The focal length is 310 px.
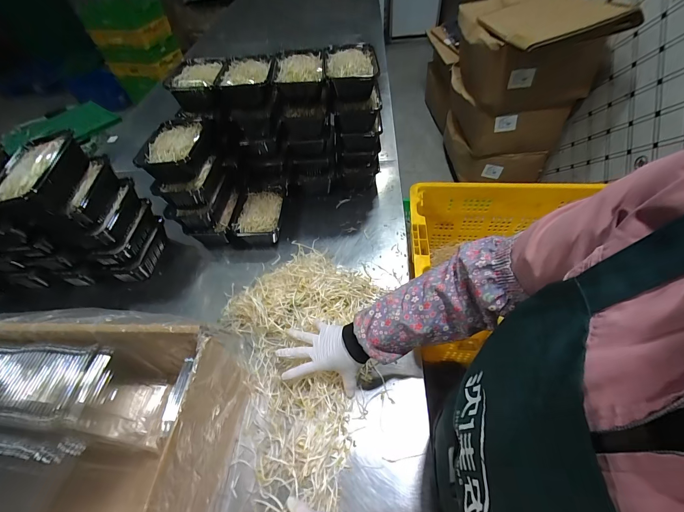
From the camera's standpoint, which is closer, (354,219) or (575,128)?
(354,219)

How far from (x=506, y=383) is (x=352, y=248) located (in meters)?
0.529

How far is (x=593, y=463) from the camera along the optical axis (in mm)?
199

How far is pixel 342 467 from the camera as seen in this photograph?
49.2cm

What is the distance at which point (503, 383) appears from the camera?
0.285 metres

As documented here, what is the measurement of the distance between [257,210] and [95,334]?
438 mm

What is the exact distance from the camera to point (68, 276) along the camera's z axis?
2.371 ft

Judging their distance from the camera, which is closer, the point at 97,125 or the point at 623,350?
the point at 623,350

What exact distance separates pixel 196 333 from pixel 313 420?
25.0cm

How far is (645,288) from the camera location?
216 millimetres

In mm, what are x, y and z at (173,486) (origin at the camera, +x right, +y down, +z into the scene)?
(-199, 273, 366)

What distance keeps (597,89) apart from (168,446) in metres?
2.038

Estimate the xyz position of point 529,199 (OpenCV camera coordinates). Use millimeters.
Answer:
(485, -146, 802)

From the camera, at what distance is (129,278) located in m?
0.759

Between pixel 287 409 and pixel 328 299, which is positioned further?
pixel 328 299

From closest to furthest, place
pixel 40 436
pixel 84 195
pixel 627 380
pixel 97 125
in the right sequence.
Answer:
pixel 627 380, pixel 40 436, pixel 84 195, pixel 97 125

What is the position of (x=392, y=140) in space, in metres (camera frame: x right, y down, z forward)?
(0.177, -0.409, 1.097)

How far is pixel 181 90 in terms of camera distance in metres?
0.688

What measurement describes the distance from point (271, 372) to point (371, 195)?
552 millimetres

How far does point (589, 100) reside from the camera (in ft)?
4.948

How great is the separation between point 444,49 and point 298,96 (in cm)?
217.7

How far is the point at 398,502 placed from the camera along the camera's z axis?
469 millimetres

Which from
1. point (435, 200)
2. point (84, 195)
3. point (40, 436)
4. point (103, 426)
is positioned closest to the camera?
point (40, 436)
